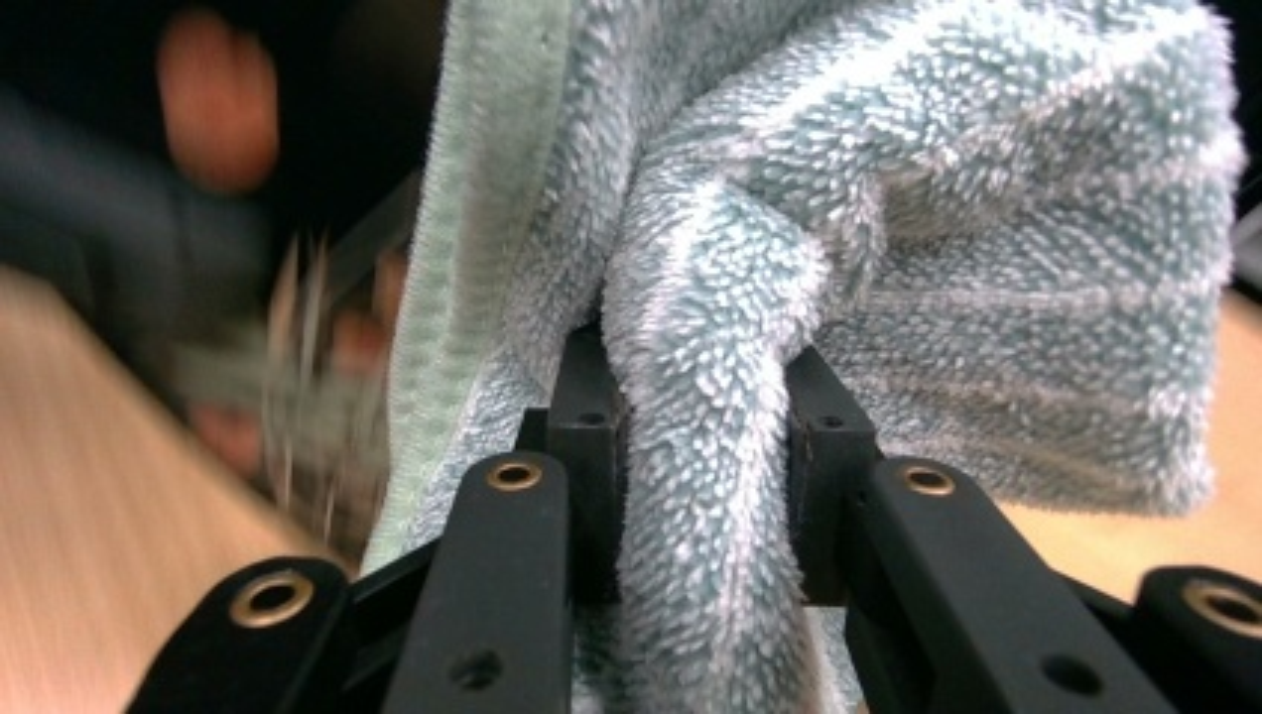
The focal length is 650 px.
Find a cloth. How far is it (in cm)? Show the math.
Pixel: (834, 224)
Endpoints: (394, 357), (1212, 357)
Apparent size = 1212 - 394 = 818 px
True size ≈ 11.3 cm
Depth = focal length × true size / apparent size = 650 × 11.3 / 818 = 9.0 cm
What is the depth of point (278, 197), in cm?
9.7
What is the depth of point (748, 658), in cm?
7.0
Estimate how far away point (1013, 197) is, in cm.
8.6
